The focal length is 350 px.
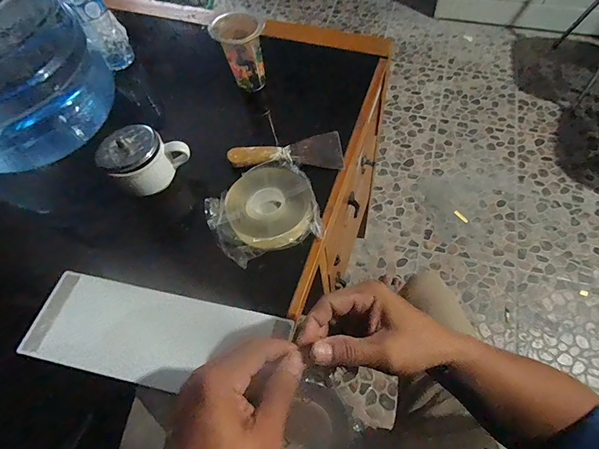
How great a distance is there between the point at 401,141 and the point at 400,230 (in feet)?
1.467

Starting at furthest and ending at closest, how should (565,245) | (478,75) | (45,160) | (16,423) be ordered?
(478,75) > (565,245) > (16,423) > (45,160)

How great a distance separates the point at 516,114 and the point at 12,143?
173.9cm

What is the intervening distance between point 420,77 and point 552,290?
3.702ft

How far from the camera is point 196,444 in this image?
0.750ft

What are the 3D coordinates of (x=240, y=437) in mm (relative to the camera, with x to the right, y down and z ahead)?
(-38, 139, 233)

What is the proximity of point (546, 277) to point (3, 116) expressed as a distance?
1446mm

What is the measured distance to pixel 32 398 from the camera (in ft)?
2.474

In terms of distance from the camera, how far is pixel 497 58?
1696 millimetres

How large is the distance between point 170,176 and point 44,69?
224 mm

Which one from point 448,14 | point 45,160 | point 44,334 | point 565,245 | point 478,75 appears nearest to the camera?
point 44,334

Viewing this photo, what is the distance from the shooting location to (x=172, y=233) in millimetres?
831

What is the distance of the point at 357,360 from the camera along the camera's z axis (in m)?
0.280

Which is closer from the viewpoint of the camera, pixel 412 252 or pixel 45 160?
pixel 45 160

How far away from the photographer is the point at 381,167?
55.79 inches

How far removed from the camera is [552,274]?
114.3 cm

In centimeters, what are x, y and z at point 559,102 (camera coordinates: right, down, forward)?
(124.7, -58.3, 156.4)

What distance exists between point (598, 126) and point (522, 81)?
1.370 ft

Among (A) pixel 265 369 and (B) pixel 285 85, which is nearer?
(A) pixel 265 369

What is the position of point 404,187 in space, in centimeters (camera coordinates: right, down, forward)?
(42.7, -14.9, 137.5)

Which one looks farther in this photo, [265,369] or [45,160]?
[45,160]

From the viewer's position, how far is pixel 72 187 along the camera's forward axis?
28.43 inches

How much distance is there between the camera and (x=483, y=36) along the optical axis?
5.786ft
